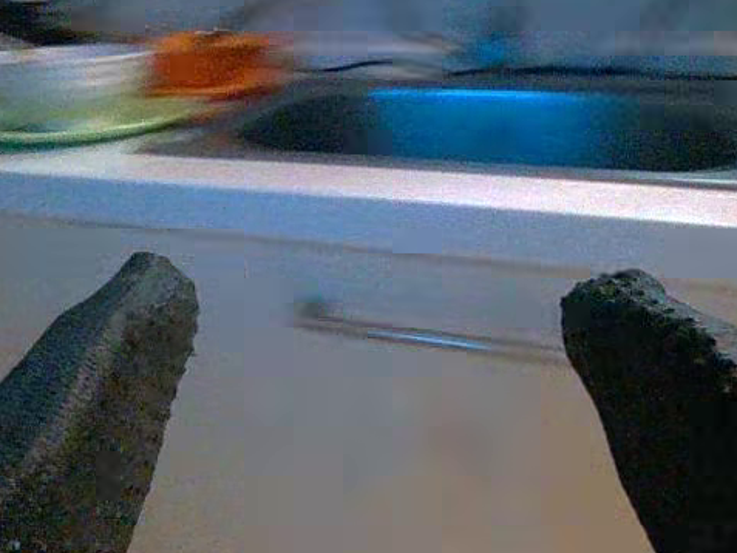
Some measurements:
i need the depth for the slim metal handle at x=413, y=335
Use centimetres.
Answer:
40.4
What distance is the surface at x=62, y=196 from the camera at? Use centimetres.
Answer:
43.8
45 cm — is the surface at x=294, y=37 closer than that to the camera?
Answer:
No
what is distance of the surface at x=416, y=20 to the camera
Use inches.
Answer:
32.0
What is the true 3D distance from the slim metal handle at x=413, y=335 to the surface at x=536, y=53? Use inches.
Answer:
21.6
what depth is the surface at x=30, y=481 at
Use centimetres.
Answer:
5.6
